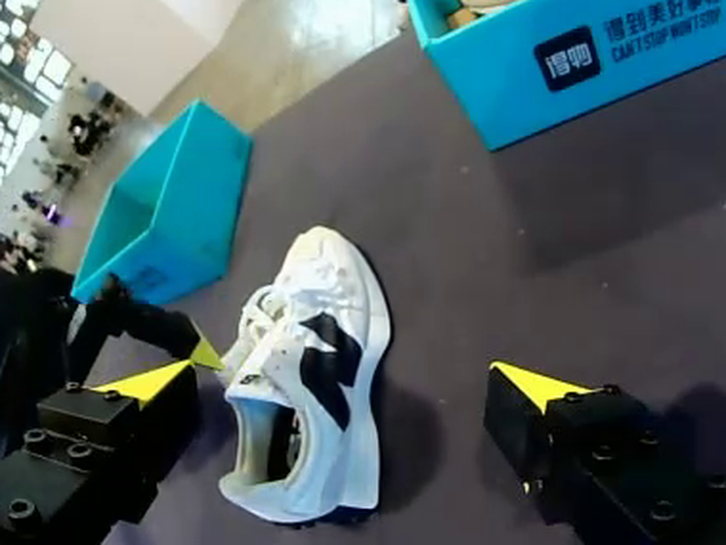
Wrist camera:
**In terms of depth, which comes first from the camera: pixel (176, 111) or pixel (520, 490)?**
Going with pixel (520, 490).

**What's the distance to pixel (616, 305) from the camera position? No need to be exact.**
Pixel (616, 305) sits about 10 inches away.

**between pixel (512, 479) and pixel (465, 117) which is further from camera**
Pixel (465, 117) is the more distant one.

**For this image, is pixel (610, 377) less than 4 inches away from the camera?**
No

